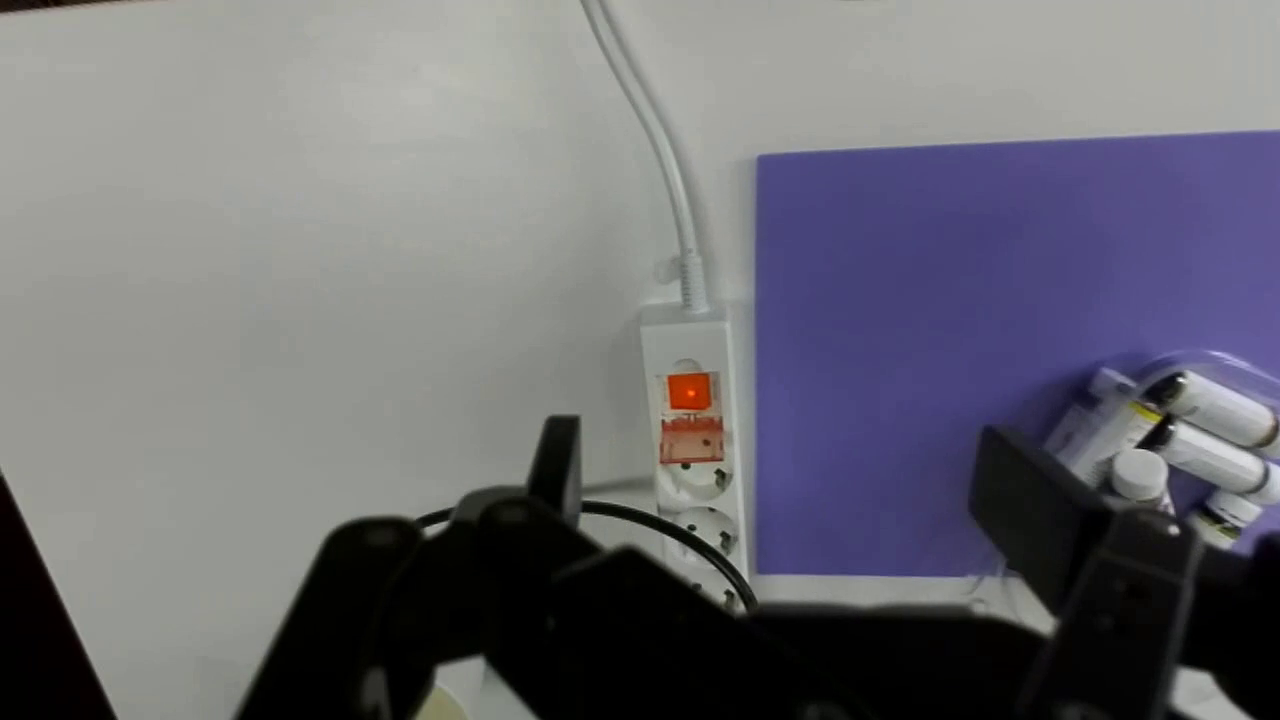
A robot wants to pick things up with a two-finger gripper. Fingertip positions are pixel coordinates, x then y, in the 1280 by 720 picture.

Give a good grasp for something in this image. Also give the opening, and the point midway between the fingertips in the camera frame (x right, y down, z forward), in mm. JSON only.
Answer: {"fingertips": [[633, 388], [754, 378]], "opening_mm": 67, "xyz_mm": [26, 11, 408]}

